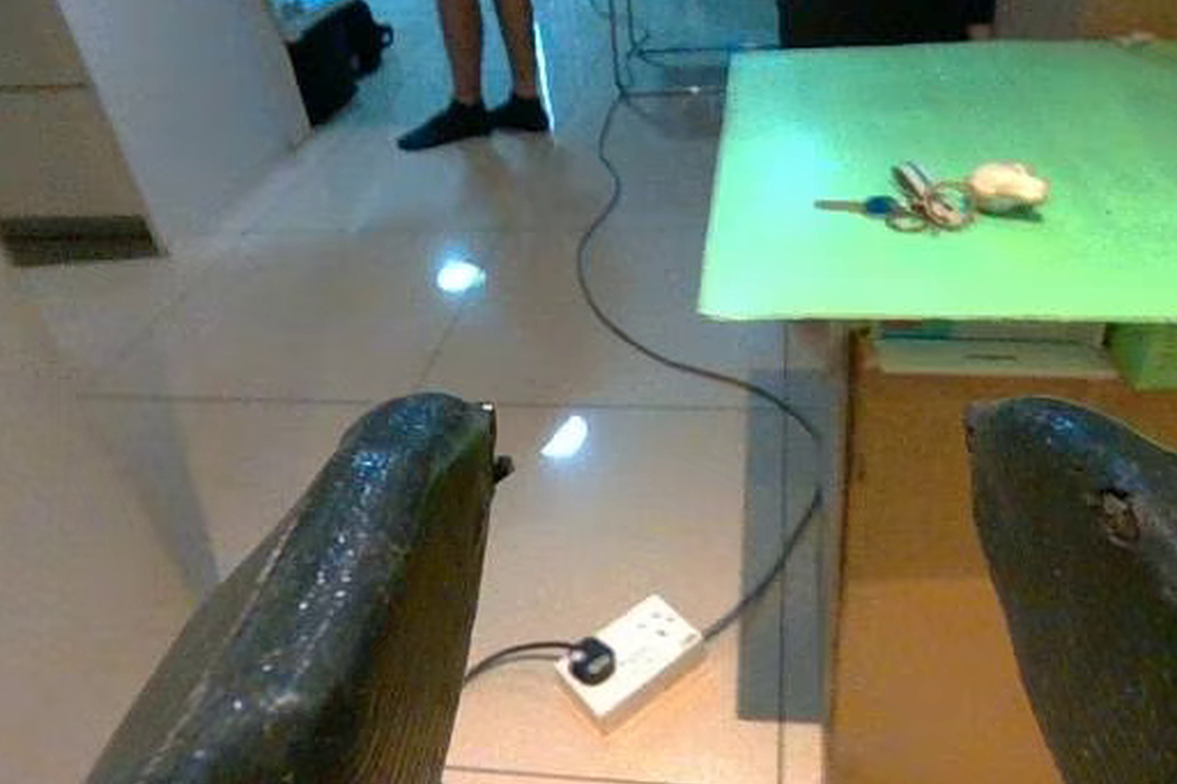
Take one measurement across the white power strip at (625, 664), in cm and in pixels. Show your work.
Real size ≈ 13.1 cm
Edges: (578, 701), (684, 620)
Apparent size = √((684 − 578)² + (701 − 620)²) = 133 px
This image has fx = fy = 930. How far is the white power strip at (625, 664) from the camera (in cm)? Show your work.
Distance from the camera = focal length × real size / apparent size = 930 × 13.1 / 133 = 91.6 cm
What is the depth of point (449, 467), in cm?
8.0
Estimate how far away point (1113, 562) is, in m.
0.072
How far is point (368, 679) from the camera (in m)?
0.062
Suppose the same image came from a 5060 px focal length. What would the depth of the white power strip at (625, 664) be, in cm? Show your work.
Distance from the camera = focal length × real size / apparent size = 5060 × 13.1 / 133 = 498.4 cm
